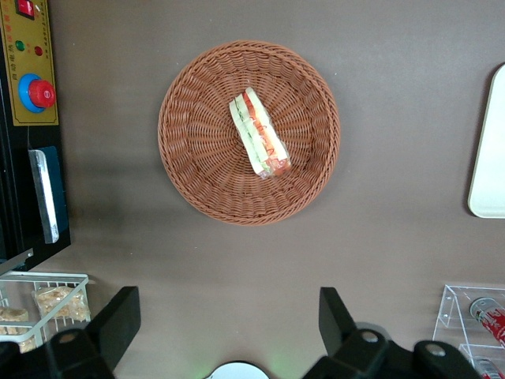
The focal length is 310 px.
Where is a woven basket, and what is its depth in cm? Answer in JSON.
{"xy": [203, 155], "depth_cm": 54.5}
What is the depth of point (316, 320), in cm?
64.2
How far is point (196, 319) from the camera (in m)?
0.66
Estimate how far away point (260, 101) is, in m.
0.47
